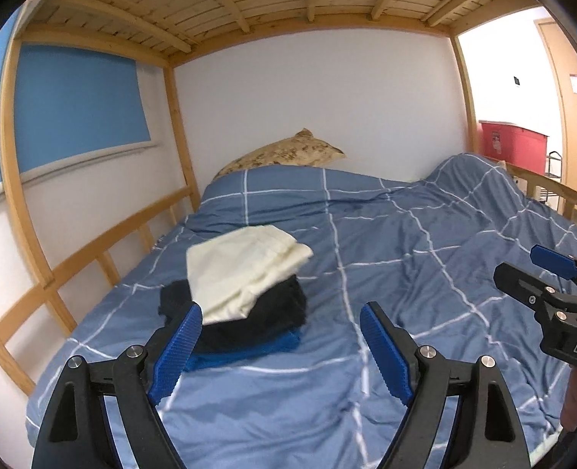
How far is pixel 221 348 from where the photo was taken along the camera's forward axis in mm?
368

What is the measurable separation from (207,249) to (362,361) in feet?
1.211

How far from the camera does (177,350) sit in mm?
75

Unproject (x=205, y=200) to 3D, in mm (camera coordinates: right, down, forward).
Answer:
(-359, -151, 973)

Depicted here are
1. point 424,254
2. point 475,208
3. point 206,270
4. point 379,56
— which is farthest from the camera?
point 379,56

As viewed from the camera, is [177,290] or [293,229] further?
[293,229]

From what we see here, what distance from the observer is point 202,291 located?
356mm

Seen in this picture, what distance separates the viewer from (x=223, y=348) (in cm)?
36.8

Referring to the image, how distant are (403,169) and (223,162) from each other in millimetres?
1098

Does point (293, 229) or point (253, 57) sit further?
point (253, 57)

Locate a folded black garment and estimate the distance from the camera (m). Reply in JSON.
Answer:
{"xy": [256, 318], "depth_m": 0.336}

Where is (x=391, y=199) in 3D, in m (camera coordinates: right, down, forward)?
(0.487, -0.166, 1.024)

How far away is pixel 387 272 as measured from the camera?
22.66 inches

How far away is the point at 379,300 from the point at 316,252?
24.9 centimetres

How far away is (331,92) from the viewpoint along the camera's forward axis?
1151 millimetres

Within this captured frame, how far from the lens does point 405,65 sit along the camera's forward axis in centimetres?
101.8

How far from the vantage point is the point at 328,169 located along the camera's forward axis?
102.0cm

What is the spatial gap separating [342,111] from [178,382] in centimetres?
139.3

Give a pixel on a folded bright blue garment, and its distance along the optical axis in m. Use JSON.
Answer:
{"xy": [260, 348], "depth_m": 0.388}
